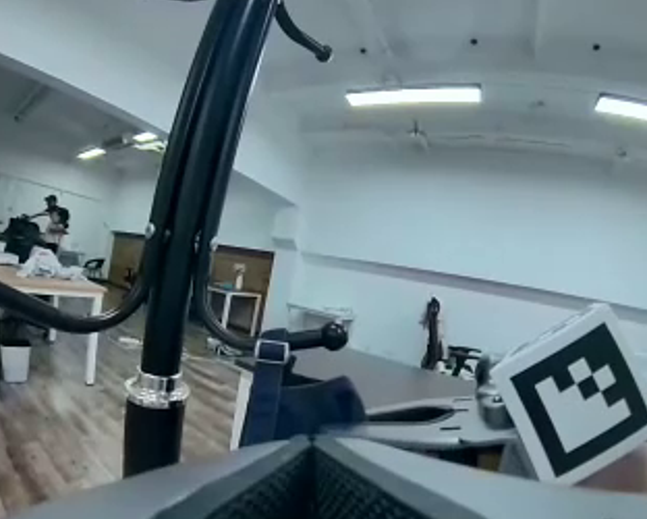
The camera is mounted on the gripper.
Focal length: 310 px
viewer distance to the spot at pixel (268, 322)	14.1 feet
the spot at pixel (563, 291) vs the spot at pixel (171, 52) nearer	the spot at pixel (171, 52)
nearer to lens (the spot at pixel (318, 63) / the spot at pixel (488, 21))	the spot at pixel (488, 21)
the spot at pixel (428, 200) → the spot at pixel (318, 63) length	6.4 feet
